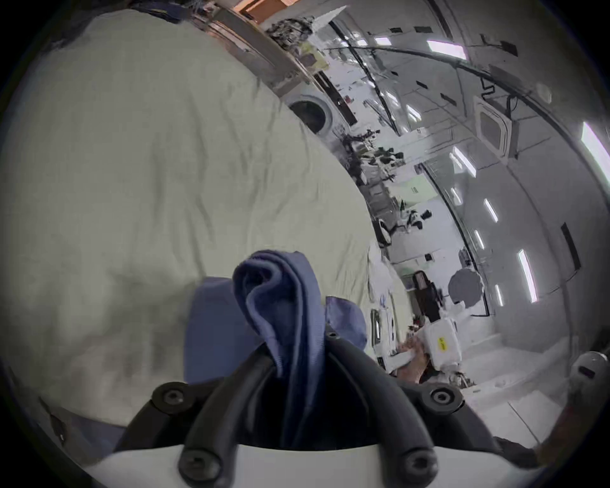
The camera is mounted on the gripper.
The camera sees pixel (337, 233) at a depth of 63.8 centimeters.
Looking through the camera, pixel (455, 281) is about 282.4 centimeters away.
How much farther pixel (423, 139) is than pixel (366, 240) from the camera: 403.6 centimeters.
Pixel (396, 160) appears at a camera distance of 391.6 centimeters.
Between pixel (220, 124) and pixel (352, 245), the one that comes first in depth is pixel (220, 124).
Pixel (220, 124) and pixel (337, 233) are 49.6 centimeters apart.
